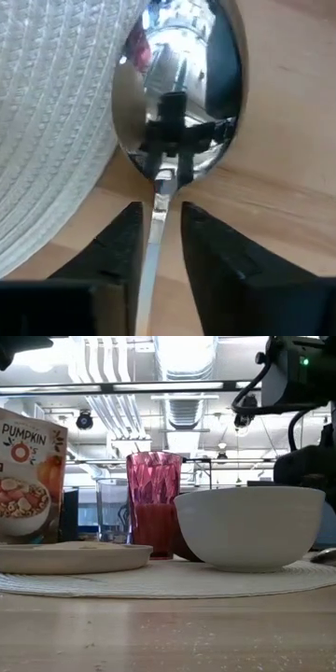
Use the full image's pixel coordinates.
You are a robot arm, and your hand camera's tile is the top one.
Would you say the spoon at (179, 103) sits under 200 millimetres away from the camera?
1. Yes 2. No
1. Yes
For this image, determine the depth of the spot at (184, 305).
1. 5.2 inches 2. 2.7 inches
1. 5.2 inches
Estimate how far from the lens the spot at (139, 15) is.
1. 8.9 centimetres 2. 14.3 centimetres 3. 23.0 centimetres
1. 8.9 centimetres
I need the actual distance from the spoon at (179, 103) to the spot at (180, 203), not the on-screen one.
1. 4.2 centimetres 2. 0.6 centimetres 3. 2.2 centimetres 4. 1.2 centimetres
1. 4.2 centimetres
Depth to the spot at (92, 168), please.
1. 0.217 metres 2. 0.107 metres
2. 0.107 metres
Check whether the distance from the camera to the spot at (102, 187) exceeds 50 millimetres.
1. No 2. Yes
2. Yes
